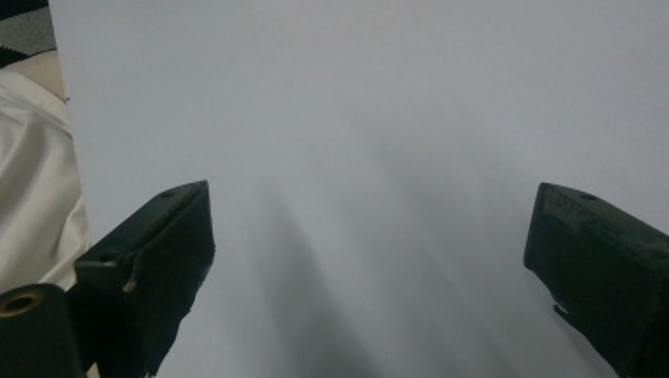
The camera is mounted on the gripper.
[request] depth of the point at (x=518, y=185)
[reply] 145 mm, roughly.
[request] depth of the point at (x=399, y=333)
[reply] 125 mm, roughly.
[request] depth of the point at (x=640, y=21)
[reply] 178 mm, roughly.
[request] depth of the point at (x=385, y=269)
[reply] 136 mm, roughly.
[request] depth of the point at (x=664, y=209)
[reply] 134 mm, roughly.
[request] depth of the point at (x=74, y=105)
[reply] 199 mm, roughly.
